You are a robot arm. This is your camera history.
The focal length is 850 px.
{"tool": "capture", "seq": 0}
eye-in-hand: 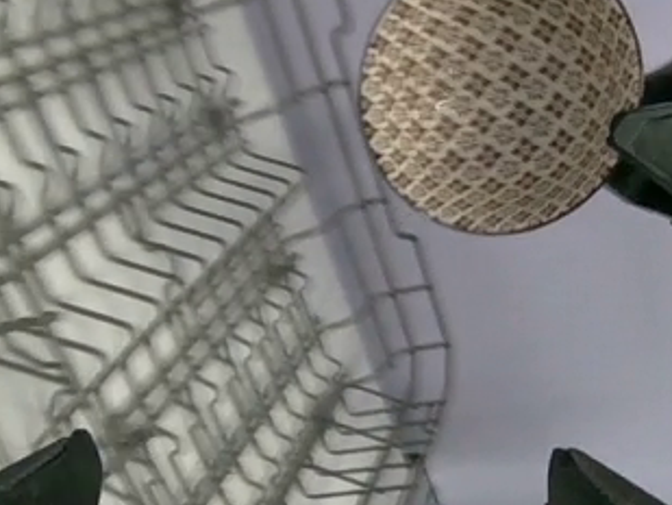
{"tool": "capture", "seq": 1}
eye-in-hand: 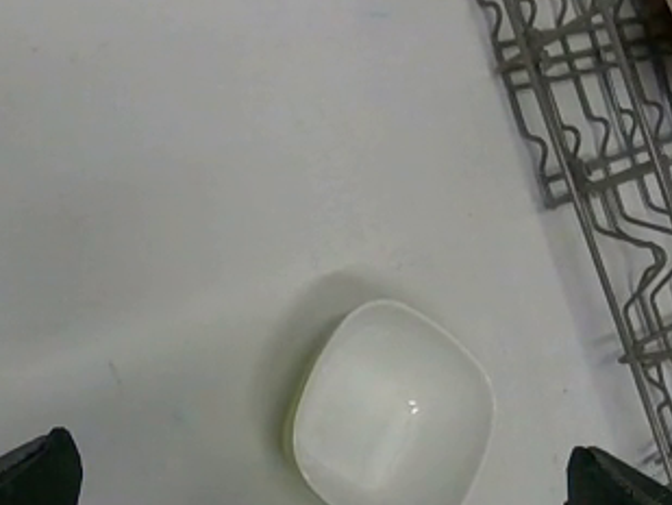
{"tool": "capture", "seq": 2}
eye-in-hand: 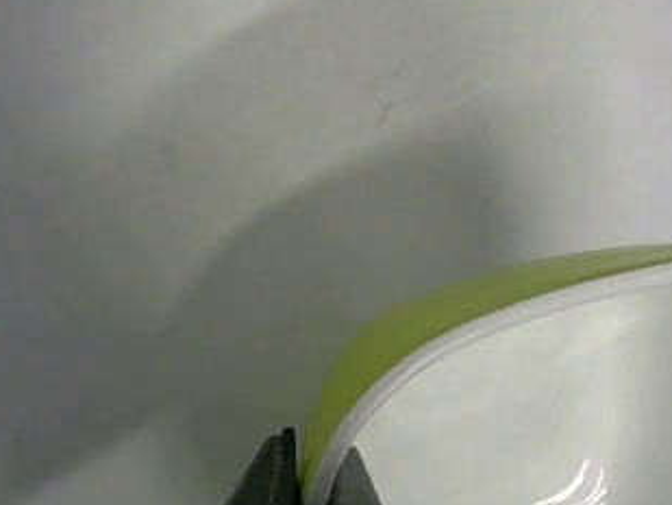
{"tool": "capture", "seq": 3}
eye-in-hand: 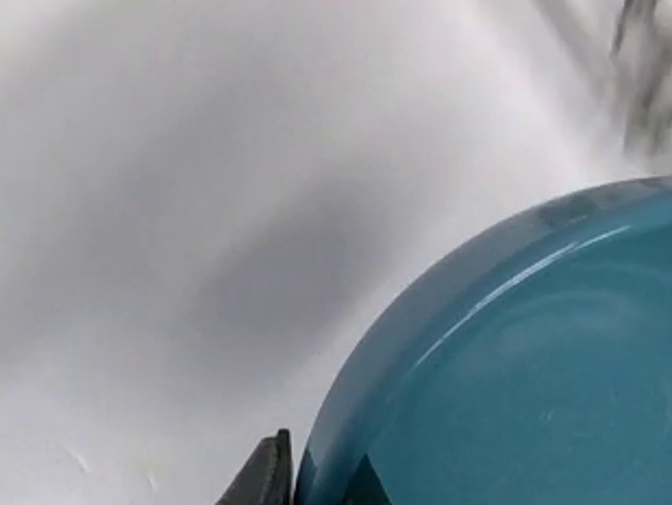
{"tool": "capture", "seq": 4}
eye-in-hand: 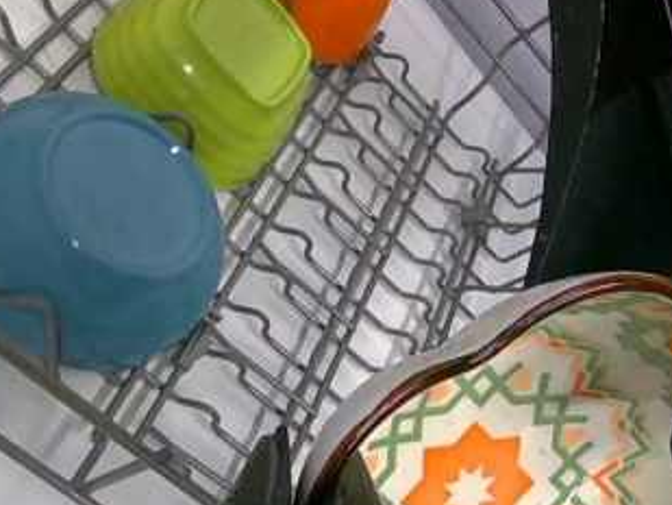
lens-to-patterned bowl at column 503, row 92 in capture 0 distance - 34.0 cm
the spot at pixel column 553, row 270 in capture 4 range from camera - 17.9 cm
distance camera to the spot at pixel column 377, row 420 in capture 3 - 11.0 cm
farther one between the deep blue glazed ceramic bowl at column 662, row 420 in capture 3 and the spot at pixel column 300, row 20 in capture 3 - the spot at pixel column 300, row 20 in capture 3
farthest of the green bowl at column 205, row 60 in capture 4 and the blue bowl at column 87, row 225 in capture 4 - the green bowl
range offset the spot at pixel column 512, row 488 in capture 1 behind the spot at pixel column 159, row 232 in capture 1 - 7.2 cm
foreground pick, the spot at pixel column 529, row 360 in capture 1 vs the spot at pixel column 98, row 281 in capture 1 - the spot at pixel column 98, row 281 in capture 1
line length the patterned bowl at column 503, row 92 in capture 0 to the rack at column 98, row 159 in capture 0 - 26.5 cm
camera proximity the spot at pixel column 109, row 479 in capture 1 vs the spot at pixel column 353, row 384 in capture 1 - the spot at pixel column 109, row 479 in capture 1
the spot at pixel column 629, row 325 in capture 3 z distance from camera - 15.1 cm
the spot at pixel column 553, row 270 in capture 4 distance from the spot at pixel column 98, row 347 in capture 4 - 20.0 cm
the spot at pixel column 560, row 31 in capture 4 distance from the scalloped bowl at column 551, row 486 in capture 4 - 9.7 cm
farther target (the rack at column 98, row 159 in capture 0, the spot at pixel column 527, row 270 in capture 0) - the spot at pixel column 527, row 270 in capture 0
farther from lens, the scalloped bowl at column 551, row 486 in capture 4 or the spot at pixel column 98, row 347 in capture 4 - the spot at pixel column 98, row 347 in capture 4
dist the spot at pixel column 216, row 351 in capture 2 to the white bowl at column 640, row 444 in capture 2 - 10.1 cm
